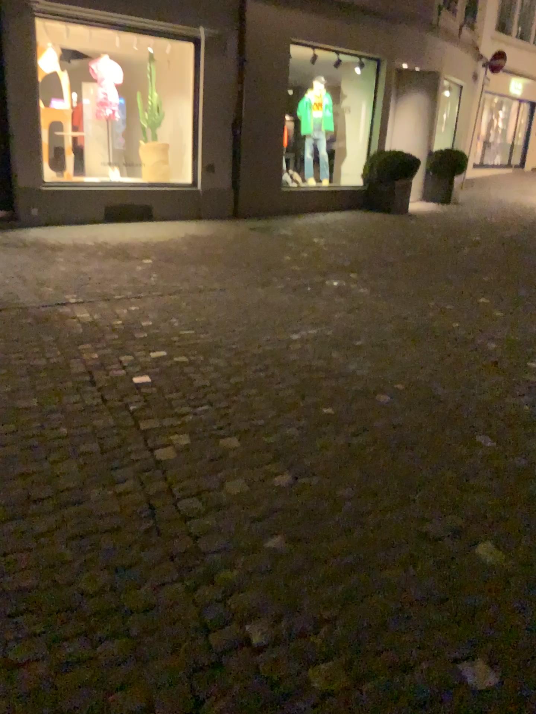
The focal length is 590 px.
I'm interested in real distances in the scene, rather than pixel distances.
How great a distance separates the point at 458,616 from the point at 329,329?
266cm

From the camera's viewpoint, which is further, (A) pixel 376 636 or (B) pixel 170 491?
(B) pixel 170 491

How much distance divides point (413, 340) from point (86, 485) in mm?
2605

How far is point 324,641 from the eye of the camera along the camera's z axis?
1679 mm

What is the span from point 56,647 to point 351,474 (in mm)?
1326

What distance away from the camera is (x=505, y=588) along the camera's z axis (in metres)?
1.93

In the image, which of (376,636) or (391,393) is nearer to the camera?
(376,636)

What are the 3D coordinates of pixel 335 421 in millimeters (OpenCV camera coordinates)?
(338, 358, 2953)

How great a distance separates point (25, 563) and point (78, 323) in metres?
2.51

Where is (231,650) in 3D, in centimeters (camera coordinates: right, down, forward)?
(-10, 83, 164)

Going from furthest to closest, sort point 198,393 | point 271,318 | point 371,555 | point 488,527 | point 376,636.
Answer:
point 271,318, point 198,393, point 488,527, point 371,555, point 376,636

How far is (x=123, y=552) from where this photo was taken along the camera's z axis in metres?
1.98

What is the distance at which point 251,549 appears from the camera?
79.8 inches

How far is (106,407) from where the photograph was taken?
2.96m

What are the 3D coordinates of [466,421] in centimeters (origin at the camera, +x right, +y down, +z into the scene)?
(102, 37, 305)

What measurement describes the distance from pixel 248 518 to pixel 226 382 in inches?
48.1

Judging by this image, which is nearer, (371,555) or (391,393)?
(371,555)

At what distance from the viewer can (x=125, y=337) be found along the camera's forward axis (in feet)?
12.9

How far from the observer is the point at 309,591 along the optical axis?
1.86 meters

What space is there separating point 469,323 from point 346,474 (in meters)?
2.58

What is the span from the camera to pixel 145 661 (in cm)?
159

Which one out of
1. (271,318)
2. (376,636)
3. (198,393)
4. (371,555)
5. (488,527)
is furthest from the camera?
(271,318)

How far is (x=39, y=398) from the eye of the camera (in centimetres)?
302
